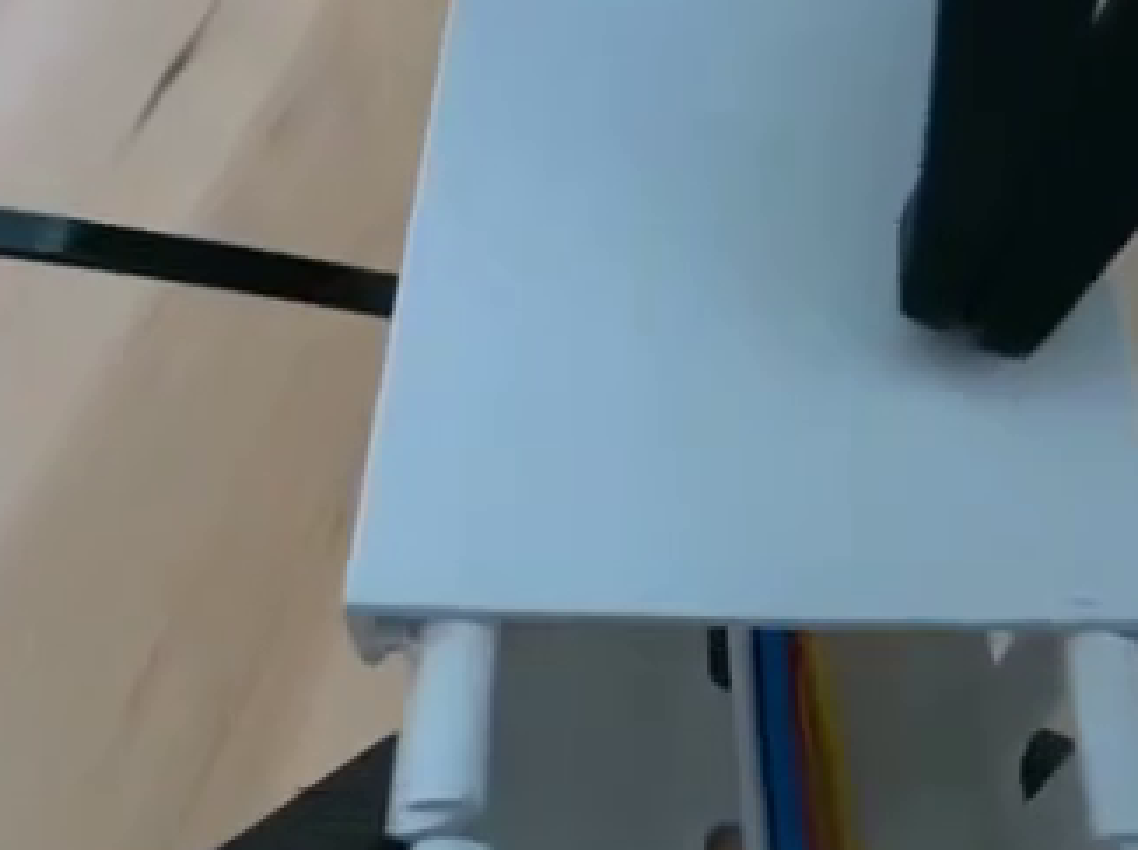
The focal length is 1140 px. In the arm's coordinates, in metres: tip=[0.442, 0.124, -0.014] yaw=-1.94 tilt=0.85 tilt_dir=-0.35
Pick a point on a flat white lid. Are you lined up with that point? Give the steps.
Flat white lid: pixel (730, 362)
Where the gripper would land, going straight down: (741, 783)
Offset right in the picture: about -0.001 m
Offset up in the picture: about 0.022 m
Picture right, in the arm's axes = (cos(yaw), sin(yaw)) = (cos(-1.94), sin(-1.94)) = (-0.361, -0.933)
Picture up, in the arm's axes = (-sin(yaw), cos(yaw)) = (0.933, -0.361)
Move = offset right * picture right + offset up * picture up = -0.001 * (-0.361, -0.933) + 0.022 * (0.933, -0.361) = (0.021, -0.007) m
Goal = tip + move = (0.442, 0.124) + (0.021, -0.007) = (0.463, 0.117) m
Length of the move = sqrt(0.021^2 + (-0.007)^2) = 0.022 m
Lined up (within 0.02 m)? 0.022 >= 0.02, so no
